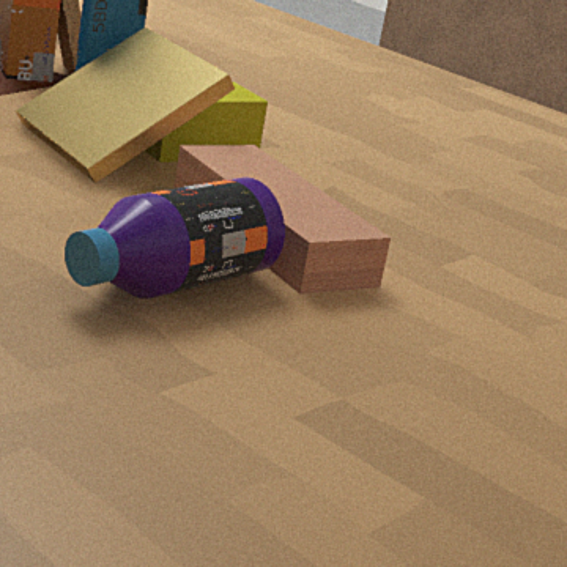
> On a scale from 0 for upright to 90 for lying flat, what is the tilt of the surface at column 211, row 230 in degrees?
31 degrees
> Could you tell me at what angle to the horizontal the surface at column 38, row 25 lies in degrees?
90 degrees
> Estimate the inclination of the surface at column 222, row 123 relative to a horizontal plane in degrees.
90 degrees
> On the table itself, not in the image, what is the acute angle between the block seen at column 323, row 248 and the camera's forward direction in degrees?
35 degrees
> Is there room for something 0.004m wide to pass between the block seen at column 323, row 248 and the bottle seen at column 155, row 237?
Yes
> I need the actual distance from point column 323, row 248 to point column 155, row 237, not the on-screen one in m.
0.116m
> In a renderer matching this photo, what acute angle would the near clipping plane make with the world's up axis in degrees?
23 degrees
